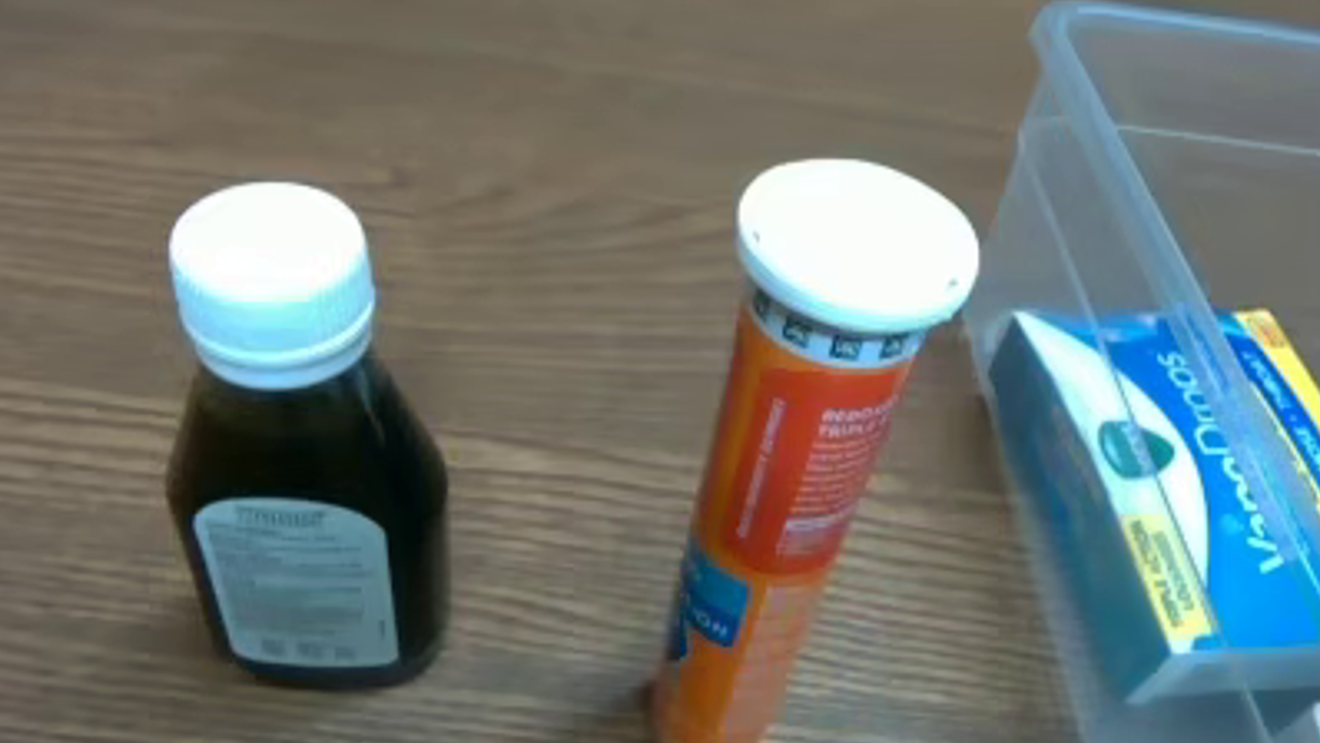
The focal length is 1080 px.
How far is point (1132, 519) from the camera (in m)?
0.243
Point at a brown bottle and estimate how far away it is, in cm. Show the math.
Pixel: (306, 469)
Opposite edges: (180, 436), (426, 436)
Size in the image = 426 - 180 = 246 px
True size ~ 4.2 cm
Depth = focal length * true size / size in the image = 1080 * 4.2 / 246 = 18.4 cm
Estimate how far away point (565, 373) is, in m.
0.316
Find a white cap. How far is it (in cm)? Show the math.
Pixel: (270, 257)
Opposite edges: (257, 182), (288, 385)
Size in the image = sqrt((288 - 257)**2 + (385 - 182)**2) = 205 px
True size ~ 3.4 cm
Depth = focal length * true size / size in the image = 1080 * 3.4 / 205 = 17.9 cm
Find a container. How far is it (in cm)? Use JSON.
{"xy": [1271, 170], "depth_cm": 34.2}
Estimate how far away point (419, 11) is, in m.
0.447
